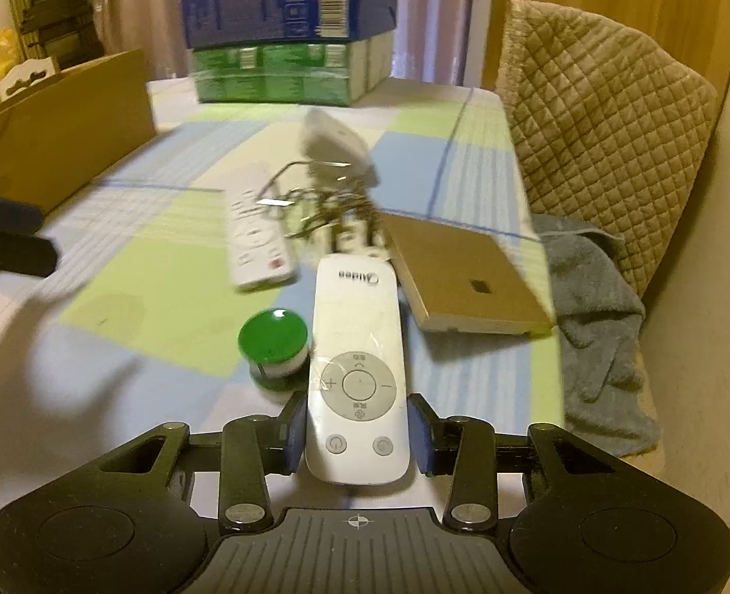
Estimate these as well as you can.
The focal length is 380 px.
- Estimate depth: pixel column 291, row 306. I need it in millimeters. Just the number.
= 223
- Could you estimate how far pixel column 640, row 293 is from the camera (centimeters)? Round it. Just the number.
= 66
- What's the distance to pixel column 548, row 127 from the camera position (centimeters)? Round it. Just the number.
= 54
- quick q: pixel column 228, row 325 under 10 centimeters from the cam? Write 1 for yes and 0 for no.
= 0
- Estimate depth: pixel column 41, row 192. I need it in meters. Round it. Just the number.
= 0.29
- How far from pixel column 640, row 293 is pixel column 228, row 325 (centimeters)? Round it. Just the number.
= 79
